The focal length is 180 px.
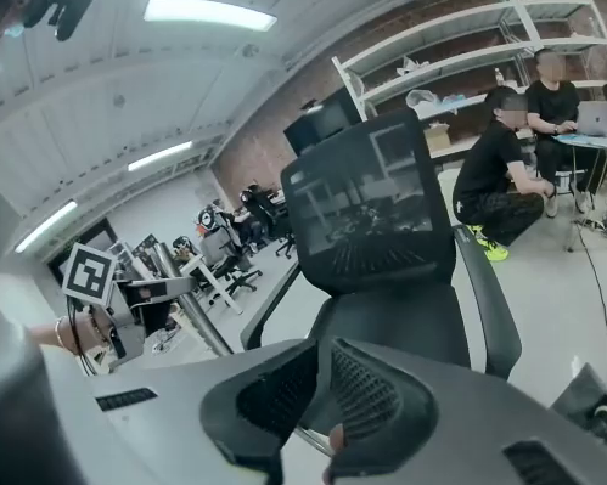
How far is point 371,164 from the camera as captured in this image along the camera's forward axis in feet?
1.600

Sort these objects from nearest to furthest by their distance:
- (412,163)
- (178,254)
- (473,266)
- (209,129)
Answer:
(473,266) → (412,163) → (178,254) → (209,129)

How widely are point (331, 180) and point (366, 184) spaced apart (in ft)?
0.387

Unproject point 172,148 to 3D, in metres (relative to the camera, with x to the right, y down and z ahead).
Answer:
(-2.583, -1.832, 3.042)

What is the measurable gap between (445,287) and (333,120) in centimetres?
264.1

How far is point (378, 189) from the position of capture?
1.604 feet

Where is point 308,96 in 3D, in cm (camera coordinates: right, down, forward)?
(3.9, -252.4, 273.9)

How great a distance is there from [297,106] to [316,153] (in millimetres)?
3208

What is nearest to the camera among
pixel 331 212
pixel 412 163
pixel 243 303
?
pixel 412 163

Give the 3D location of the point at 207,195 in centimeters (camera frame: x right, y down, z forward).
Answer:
(-300.4, -148.5, 541.0)

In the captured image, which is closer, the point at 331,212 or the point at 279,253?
the point at 331,212

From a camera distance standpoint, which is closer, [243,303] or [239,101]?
[243,303]

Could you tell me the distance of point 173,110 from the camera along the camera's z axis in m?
2.486

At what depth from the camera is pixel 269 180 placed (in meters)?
4.300

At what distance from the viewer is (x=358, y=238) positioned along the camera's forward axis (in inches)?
21.96

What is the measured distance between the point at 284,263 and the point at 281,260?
14.5cm

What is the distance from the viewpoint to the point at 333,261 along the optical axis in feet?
2.010

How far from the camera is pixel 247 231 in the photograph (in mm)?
4046

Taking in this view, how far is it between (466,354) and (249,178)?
5.094 meters

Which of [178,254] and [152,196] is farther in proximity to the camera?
[152,196]

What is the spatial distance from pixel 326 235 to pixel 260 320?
0.334m

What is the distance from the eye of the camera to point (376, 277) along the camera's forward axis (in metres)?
0.568

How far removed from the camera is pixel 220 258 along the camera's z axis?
2394 millimetres
